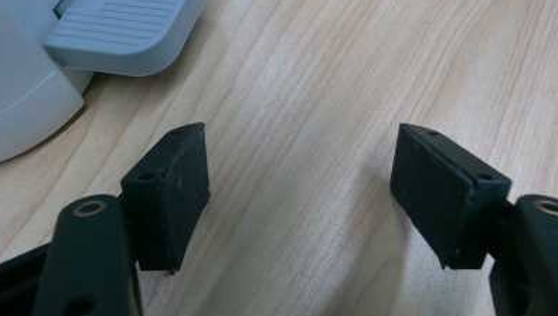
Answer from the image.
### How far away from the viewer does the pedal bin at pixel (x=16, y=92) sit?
0.090 m

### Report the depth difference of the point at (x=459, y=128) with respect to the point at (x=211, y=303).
0.027 m

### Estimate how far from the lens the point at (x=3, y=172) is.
0.107 m

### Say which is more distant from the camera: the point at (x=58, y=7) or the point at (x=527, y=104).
the point at (x=527, y=104)

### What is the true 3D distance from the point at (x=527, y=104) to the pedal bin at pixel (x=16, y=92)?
0.180 m

